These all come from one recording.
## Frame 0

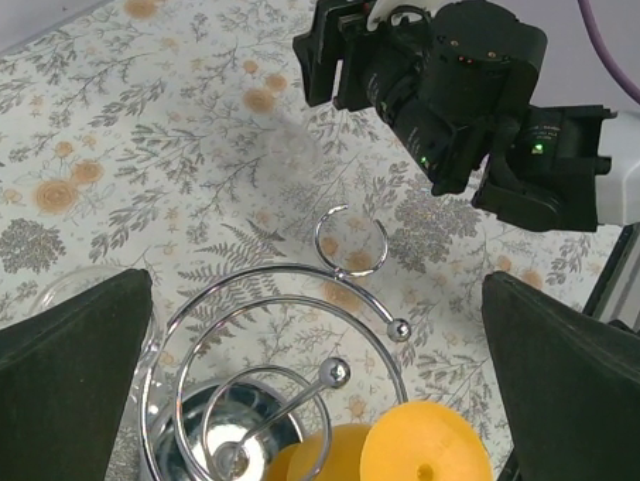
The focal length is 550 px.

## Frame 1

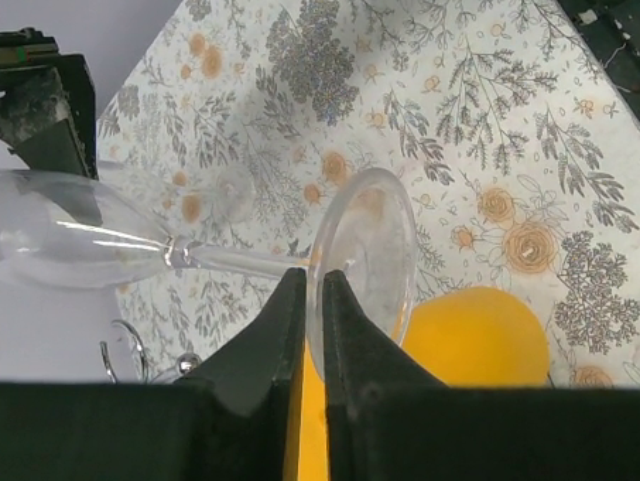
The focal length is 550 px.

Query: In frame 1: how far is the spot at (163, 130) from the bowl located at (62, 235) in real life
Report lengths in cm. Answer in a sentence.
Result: The segment joining the bowl located at (62, 235) and the spot at (163, 130) has a length of 56.1 cm.
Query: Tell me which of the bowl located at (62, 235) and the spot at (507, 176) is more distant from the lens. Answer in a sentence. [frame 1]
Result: Between the bowl located at (62, 235) and the spot at (507, 176), the greater distance from the camera belongs to the spot at (507, 176).
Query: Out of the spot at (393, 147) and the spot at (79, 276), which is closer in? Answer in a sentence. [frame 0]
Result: Weighing the spot at (393, 147) against the spot at (79, 276) for camera distance, the nearer is the spot at (79, 276).
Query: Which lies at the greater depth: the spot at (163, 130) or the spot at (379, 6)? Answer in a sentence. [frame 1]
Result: As for the spot at (163, 130) and the spot at (379, 6), the farther away is the spot at (163, 130).
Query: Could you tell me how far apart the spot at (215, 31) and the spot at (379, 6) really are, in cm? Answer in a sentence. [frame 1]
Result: The spot at (215, 31) and the spot at (379, 6) are 24.6 cm apart.
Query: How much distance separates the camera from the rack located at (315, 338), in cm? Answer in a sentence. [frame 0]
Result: Measured from the camera, the rack located at (315, 338) is 57.0 cm away.
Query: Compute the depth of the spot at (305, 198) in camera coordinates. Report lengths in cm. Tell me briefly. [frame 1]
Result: The scene depth at the spot at (305, 198) is 56.9 cm.
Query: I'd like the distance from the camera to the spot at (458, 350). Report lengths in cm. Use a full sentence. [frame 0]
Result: The distance from the camera to the spot at (458, 350) comes out to 60.4 cm.
